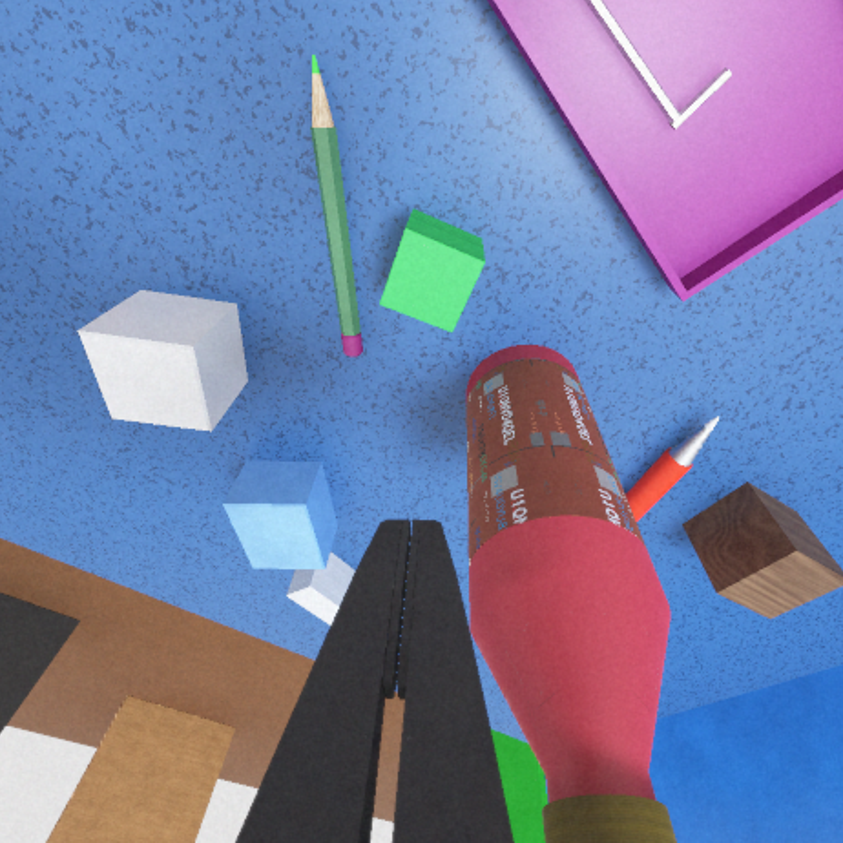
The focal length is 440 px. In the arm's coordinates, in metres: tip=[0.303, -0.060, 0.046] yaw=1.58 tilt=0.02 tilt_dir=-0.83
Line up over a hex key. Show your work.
Hex key: at (641, 66)
Where the gripper would land: (436, 303)
Offset right in the picture ~ 0.076 m
Offset up in the picture ~ 0.095 m
Picture right, in the arm's axes = (cos(yaw), sin(yaw)) = (cos(1.58), sin(1.58)) = (-0.009, 1.000)
Picture up, in the arm's axes = (-sin(yaw), cos(yaw)) = (-1.000, -0.009)
Move = offset right * picture right + offset up * picture up = 0.076 * (-0.009, 1.000) + 0.095 * (-1.000, -0.009) = (-0.096, 0.075) m
Target = tip + move = (0.303, -0.060) + (-0.096, 0.075) = (0.207, 0.015) m
Distance to move = sqrt((-0.096)**2 + 0.075**2) = 0.122 m
Already lined up (within 0.02 m)? 0.122 >= 0.02, so no
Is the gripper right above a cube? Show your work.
Cube: at (433, 270)
Where the gripper would land: (436, 303)
Offset right in the picture ~ 0.000 m
Offset up in the picture ~ 0.029 m
Picture right, in the arm's axes = (cos(yaw), sin(yaw)) = (cos(1.58), sin(1.58)) = (-0.009, 1.000)
Picture up, in the arm's axes = (-sin(yaw), cos(yaw)) = (-1.000, -0.009)
Move = offset right * picture right + offset up * picture up = 0.000 * (-0.009, 1.000) + 0.029 * (-1.000, -0.009) = (-0.029, 0.000) m
Target = tip + move = (0.303, -0.060) + (-0.029, 0.000) = (0.274, -0.060) m
Distance to move = sqrt((-0.029)**2 + 0.000**2) = 0.029 m
Lined up (within 0.02 m)? 0.029 >= 0.02, so no
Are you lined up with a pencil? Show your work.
Pencil: at (334, 214)
Where the gripper would land: (436, 303)
Offset right in the picture ~ -0.044 m
Offset up in the picture ~ 0.045 m
Picture right, in the arm's axes = (cos(yaw), sin(yaw)) = (cos(1.58), sin(1.58)) = (-0.009, 1.000)
Picture up, in the arm's axes = (-sin(yaw), cos(yaw)) = (-1.000, -0.009)
Move = offset right * picture right + offset up * picture up = -0.044 * (-0.009, 1.000) + 0.045 * (-1.000, -0.009) = (-0.045, -0.044) m
Target = tip + move = (0.303, -0.060) + (-0.045, -0.044) = (0.258, -0.104) m
Distance to move = sqrt((-0.045)**2 + (-0.044)**2) = 0.063 m
Lined up (within 0.02 m)? 0.063 >= 0.02, so no
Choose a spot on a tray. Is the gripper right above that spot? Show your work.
Tray: at (759, 130)
Where the gripper would land: (436, 303)
Offset right in the picture ~ 0.129 m
Offset up in the picture ~ 0.075 m
Picture right, in the arm's axes = (cos(yaw), sin(yaw)) = (cos(1.58), sin(1.58)) = (-0.009, 1.000)
Picture up, in the arm's axes = (-sin(yaw), cos(yaw)) = (-1.000, -0.009)
Move = offset right * picture right + offset up * picture up = 0.129 * (-0.009, 1.000) + 0.075 * (-1.000, -0.009) = (-0.076, 0.128) m
Target = tip + move = (0.303, -0.060) + (-0.076, 0.128) = (0.227, 0.068) m
Distance to move = sqrt((-0.076)**2 + 0.128**2) = 0.149 m
Lined up (within 0.02 m)? 0.149 >= 0.02, so no
